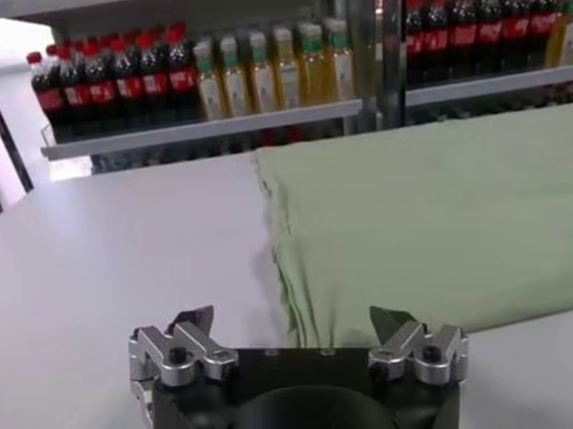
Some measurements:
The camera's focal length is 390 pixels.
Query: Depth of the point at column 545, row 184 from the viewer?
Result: Roughly 14.8 inches.
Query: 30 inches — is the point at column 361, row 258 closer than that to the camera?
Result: Yes.
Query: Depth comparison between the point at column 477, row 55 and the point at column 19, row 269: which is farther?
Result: The point at column 477, row 55.
